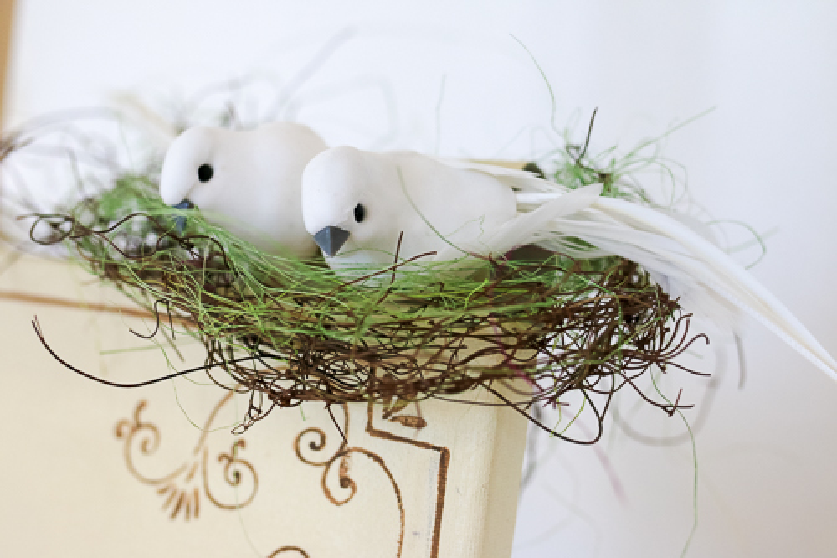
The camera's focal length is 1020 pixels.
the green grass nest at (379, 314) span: 0.13 metres.
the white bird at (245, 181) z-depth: 0.22 metres.
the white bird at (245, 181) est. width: 0.03 metres.
